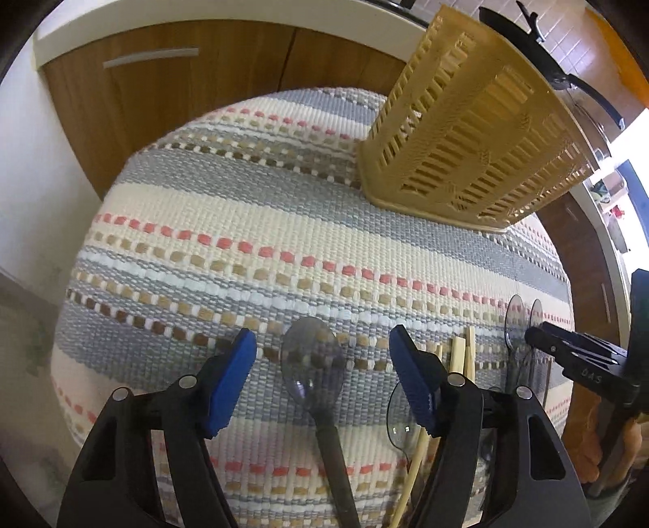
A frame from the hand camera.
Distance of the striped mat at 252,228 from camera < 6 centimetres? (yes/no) No.
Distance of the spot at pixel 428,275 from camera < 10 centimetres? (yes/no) No.
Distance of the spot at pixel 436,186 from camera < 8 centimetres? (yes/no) No.
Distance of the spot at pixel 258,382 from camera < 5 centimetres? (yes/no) No.
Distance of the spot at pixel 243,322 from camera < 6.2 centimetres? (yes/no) No.
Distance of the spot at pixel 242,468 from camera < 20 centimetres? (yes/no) Yes.
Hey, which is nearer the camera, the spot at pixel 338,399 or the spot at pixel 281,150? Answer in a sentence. In the depth comparison of the spot at pixel 338,399 and the spot at pixel 281,150, the closer one is the spot at pixel 338,399.
